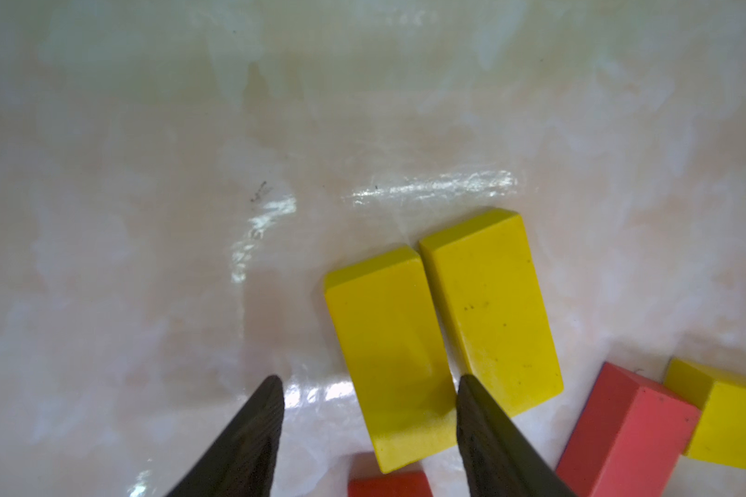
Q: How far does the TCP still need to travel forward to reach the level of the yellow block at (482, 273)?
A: 0.015 metres
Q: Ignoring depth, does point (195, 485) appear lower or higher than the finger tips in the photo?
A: lower
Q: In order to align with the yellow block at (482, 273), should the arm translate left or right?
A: right
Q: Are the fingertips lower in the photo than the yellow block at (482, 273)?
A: yes
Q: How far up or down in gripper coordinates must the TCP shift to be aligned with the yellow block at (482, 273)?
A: 0.030 metres up
